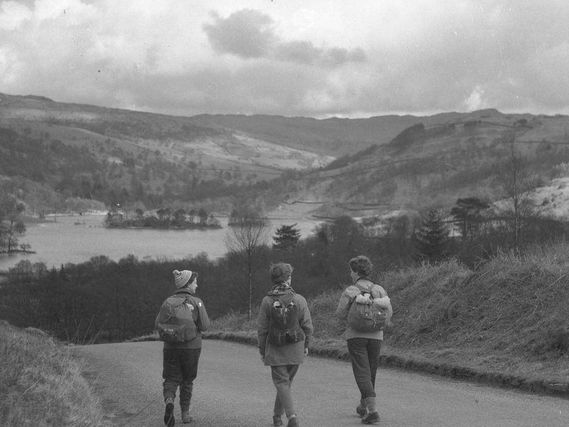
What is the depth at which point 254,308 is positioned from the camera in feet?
149

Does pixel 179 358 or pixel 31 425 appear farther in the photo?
pixel 179 358

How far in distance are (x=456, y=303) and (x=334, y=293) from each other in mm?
7660

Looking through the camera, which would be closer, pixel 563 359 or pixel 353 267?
pixel 353 267

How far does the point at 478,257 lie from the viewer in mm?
15833

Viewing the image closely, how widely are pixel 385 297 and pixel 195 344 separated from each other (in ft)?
7.42

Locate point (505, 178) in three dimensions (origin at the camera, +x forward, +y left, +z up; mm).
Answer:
(41019, -12370, 1955)

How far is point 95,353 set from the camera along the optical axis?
1807cm

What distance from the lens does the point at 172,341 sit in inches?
331

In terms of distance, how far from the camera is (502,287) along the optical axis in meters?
14.3

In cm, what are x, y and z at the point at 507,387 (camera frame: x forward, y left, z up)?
(1026, -312, -244)

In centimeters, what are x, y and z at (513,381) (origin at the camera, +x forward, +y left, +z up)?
(1023, -320, -235)

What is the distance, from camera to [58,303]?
7547 cm

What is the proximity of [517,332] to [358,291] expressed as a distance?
5.58 meters

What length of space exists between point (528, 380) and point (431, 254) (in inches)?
2121

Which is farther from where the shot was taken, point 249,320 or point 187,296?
point 249,320

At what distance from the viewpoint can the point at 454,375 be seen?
11514mm

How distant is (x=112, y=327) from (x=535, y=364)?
68800 millimetres

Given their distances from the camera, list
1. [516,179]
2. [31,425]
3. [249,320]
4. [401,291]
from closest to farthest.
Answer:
[31,425] < [401,291] < [249,320] < [516,179]

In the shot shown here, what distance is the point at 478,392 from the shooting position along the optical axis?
393 inches

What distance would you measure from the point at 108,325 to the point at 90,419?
70744 mm

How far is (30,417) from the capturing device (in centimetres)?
670

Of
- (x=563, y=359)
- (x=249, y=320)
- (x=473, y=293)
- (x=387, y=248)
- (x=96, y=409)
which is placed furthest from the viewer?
(x=387, y=248)
